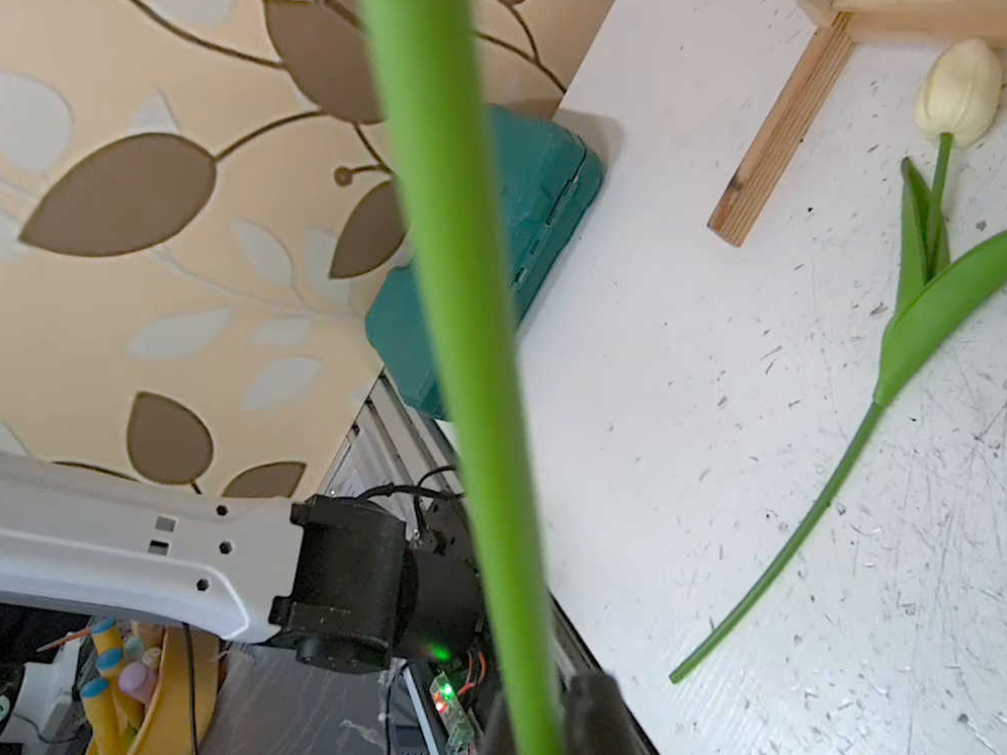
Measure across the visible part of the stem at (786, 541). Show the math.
True size ≈ 15.3 cm
Endpoints: (686, 677), (882, 413)
Apparent size = sqrt((882 - 686)^2 + (677 - 413)^2) = 329 px
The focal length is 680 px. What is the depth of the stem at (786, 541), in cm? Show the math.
Depth = focal length * true size / apparent size = 680 * 15.3 / 329 = 31.6 cm
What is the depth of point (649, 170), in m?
0.504
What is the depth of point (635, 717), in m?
0.363
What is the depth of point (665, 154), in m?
0.495
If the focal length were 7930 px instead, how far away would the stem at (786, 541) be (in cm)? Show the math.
Depth = focal length * true size / apparent size = 7930 * 15.3 / 329 = 368.8 cm
